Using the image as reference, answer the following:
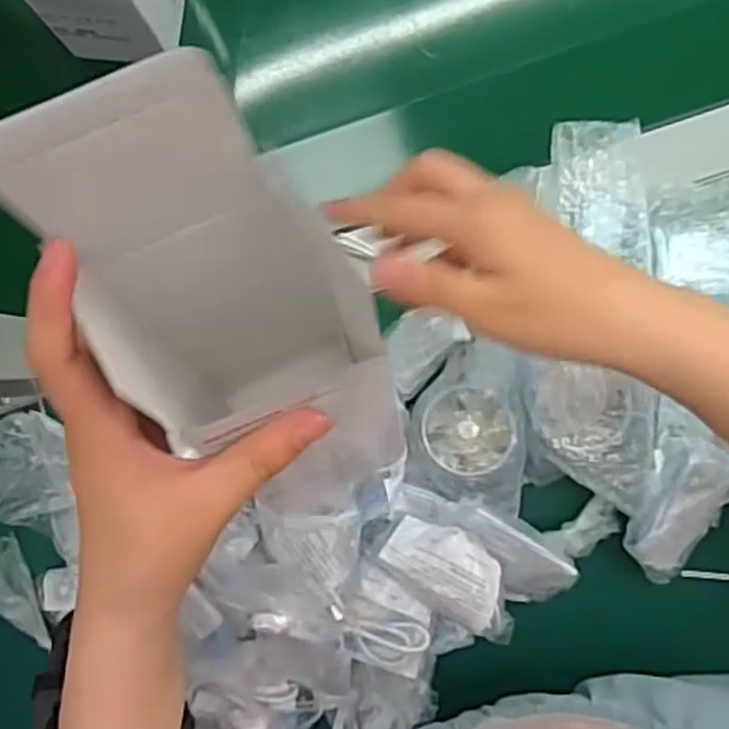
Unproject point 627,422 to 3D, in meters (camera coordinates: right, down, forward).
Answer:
(0.142, 0.031, 0.456)

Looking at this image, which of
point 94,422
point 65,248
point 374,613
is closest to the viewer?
point 65,248

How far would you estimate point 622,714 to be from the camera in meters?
0.43

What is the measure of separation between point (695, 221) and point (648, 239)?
0.04 meters

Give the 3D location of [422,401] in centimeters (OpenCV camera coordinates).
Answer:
(3.1, 2.1, 46.6)

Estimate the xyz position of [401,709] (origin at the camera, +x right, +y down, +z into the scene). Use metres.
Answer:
(0.019, 0.198, 0.473)

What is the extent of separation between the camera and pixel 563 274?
1.007ft

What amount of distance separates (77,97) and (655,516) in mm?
373

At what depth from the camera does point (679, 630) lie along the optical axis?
544 millimetres

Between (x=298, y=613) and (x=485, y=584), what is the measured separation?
105 millimetres

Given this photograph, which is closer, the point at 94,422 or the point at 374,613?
the point at 94,422

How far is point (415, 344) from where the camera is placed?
1.565 feet

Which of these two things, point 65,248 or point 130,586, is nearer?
point 65,248

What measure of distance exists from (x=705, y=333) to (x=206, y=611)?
0.28m

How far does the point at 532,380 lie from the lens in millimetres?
439

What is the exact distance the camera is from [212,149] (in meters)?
0.23

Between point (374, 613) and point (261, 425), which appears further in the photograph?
point (374, 613)

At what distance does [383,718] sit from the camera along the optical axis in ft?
1.61

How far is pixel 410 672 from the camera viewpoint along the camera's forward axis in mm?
451

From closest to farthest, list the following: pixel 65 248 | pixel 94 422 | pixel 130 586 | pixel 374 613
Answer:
pixel 65 248
pixel 94 422
pixel 130 586
pixel 374 613

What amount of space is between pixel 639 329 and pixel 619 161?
0.17 meters

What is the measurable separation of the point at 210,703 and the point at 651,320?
0.31 meters

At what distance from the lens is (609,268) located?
31.1 cm
